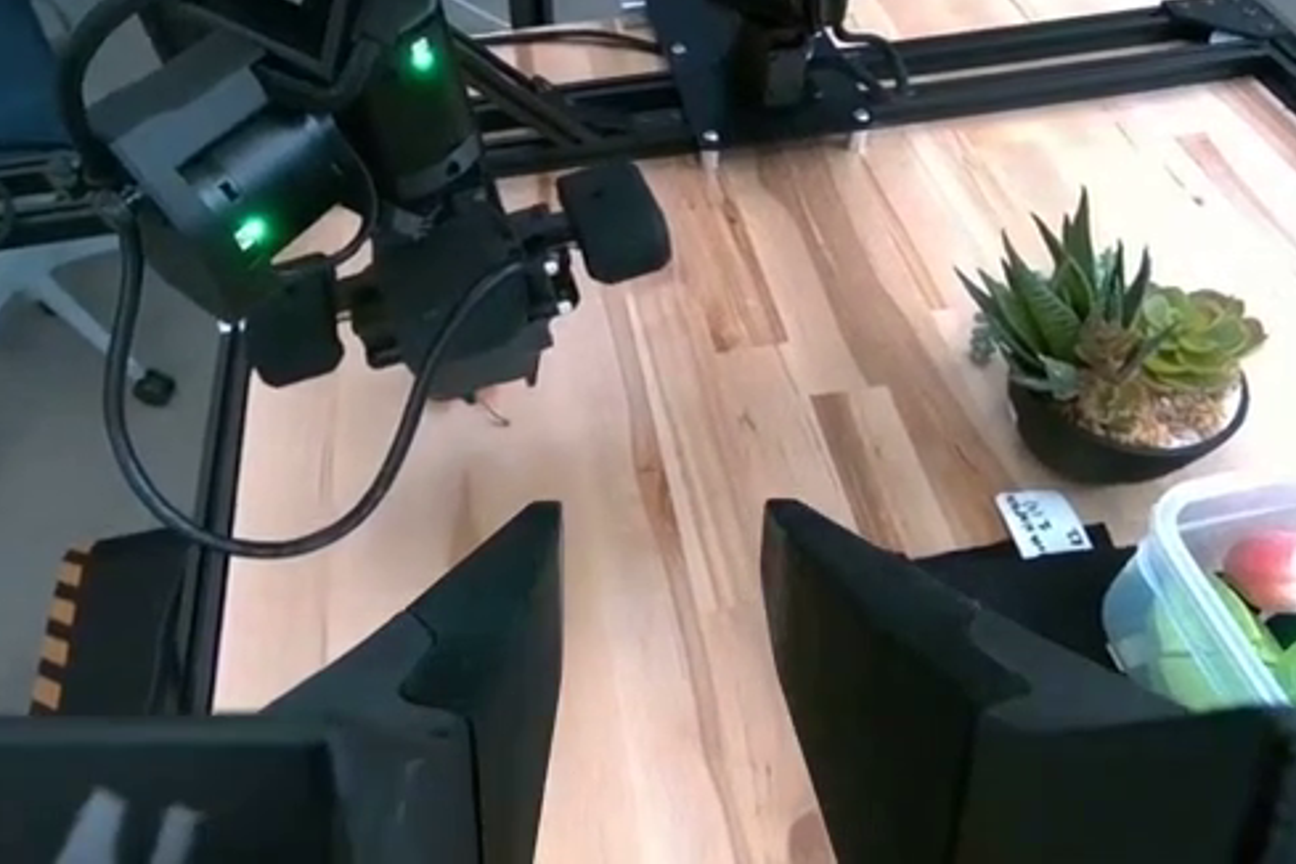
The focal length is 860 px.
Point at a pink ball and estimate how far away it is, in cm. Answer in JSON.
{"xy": [1273, 563], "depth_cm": 34.4}
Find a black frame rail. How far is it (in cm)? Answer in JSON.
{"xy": [1196, 41], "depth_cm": 65.3}
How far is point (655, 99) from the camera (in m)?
0.629
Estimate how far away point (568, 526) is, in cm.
43.6
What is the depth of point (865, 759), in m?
0.076
